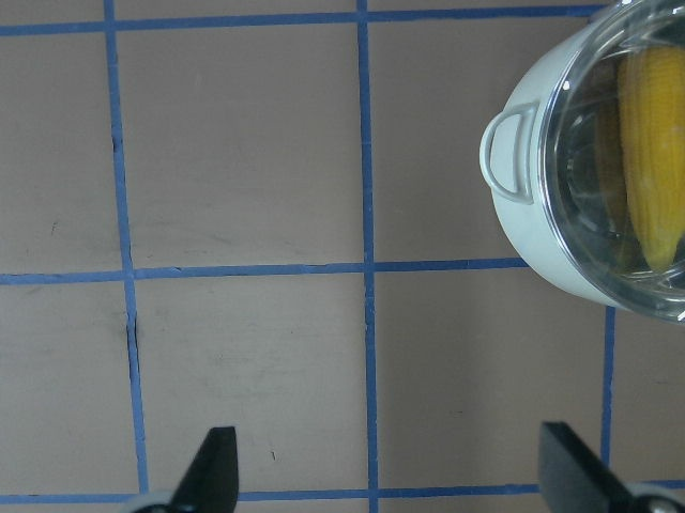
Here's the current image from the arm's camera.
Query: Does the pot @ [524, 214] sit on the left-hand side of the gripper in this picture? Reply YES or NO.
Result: NO.
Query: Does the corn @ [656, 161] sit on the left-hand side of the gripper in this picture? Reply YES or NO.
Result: NO.
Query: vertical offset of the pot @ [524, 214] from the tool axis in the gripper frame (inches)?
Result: 2.7 inches up.
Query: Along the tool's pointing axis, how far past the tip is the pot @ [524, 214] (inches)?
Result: Approx. 9.7 inches.
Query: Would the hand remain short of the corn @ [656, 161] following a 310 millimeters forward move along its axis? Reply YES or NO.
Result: NO.
